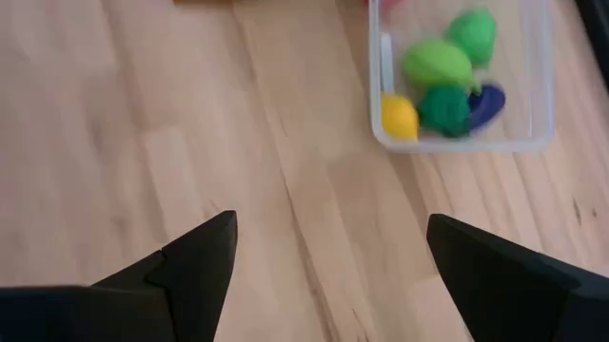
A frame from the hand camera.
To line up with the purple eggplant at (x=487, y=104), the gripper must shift right.
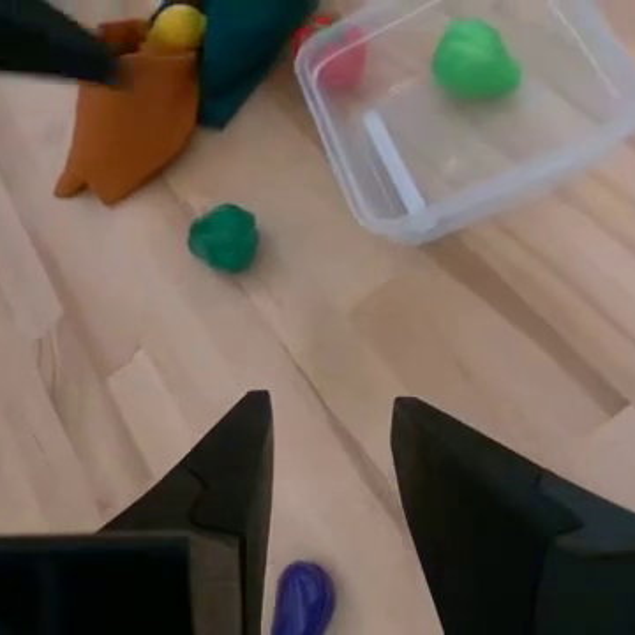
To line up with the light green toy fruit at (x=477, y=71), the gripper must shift right.
